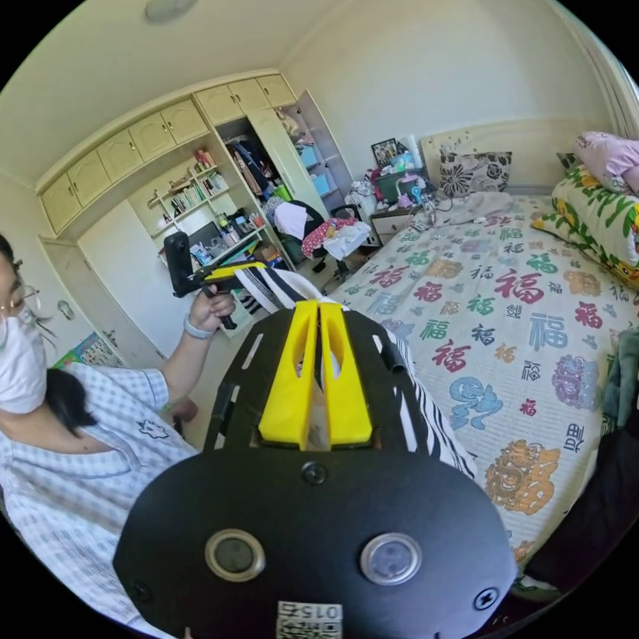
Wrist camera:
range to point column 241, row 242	2.54 m
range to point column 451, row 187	1.51 m
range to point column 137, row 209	2.08 m
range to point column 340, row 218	2.22 m
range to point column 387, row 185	2.05 m
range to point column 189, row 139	1.73 m
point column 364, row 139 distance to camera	2.16 m
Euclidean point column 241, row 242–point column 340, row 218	1.28 m
